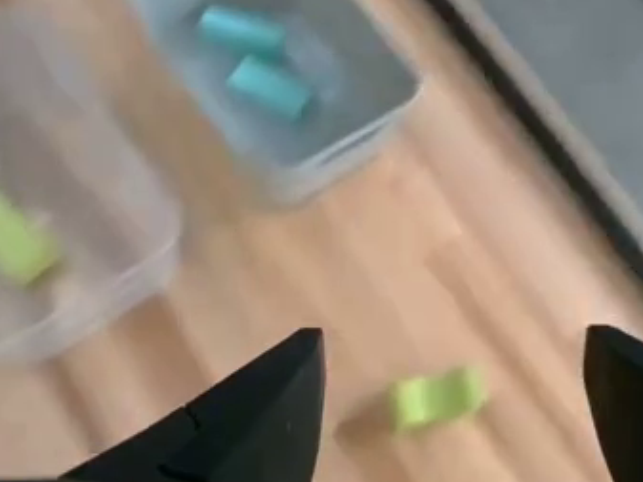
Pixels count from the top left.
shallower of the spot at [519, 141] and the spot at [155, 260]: spot at [155, 260]
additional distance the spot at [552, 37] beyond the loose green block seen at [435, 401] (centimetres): 125.8
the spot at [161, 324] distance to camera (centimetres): 44.2
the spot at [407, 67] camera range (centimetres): 44.2
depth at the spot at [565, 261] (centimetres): 48.6
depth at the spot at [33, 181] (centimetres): 46.9
